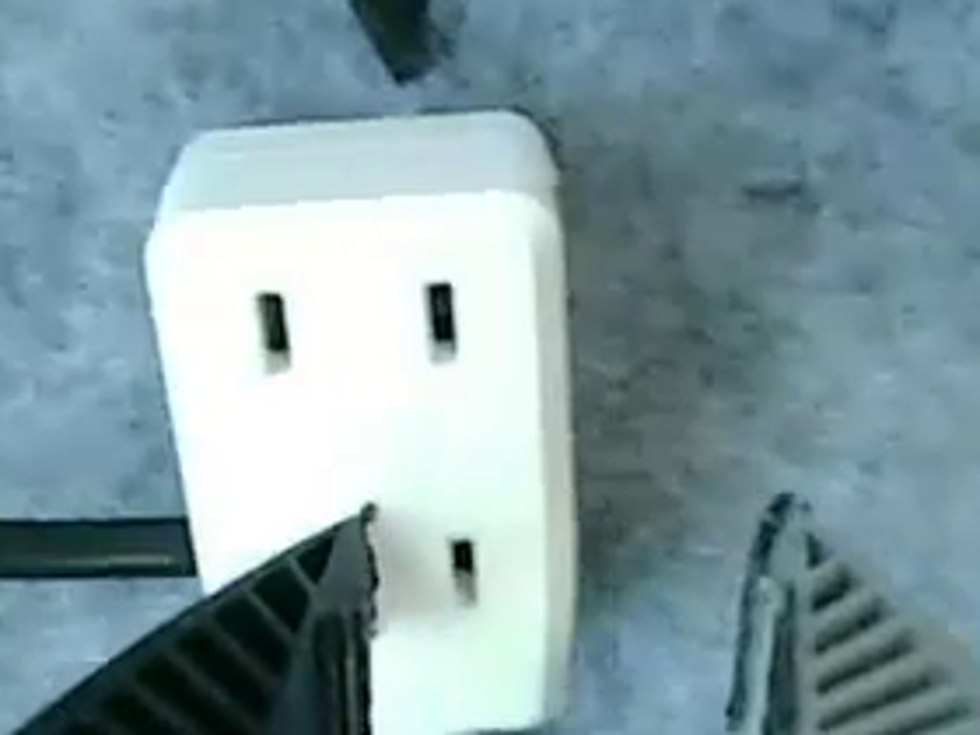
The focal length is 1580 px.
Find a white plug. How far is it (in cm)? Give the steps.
Pixel: (355, 281)
Endpoints: (180, 455), (568, 430)
Size in the image = sqrt((568 - 180)^2 + (455 - 430)^2) = 389 px
True size ≈ 3.0 cm
Depth = focal length * true size / size in the image = 1580 * 3.0 / 389 = 12.2 cm
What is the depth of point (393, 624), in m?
0.131
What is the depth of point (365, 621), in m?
0.125
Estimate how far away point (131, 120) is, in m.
0.124
